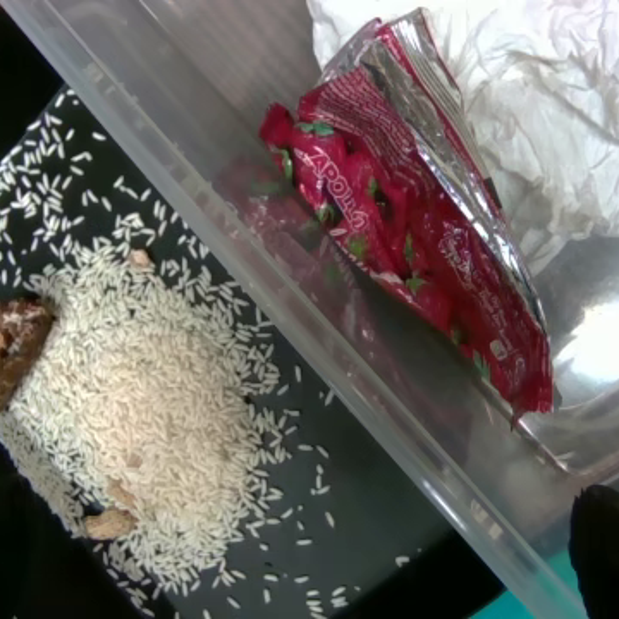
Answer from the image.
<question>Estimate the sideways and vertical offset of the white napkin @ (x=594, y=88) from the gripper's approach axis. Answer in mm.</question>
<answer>Right by 85 mm, up by 59 mm.</answer>
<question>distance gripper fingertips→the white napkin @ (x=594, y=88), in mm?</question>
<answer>Roughly 148 mm.</answer>
